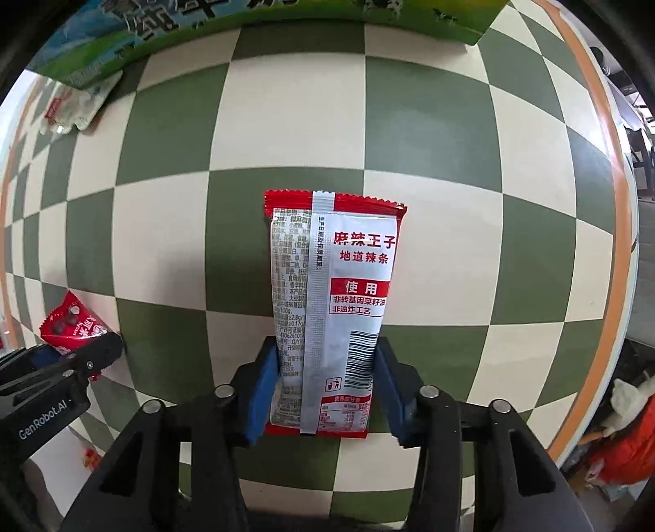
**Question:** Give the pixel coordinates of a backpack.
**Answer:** I'd need a view that shows the backpack, and this one doesn't.

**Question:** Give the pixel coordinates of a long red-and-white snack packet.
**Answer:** <331, 310>

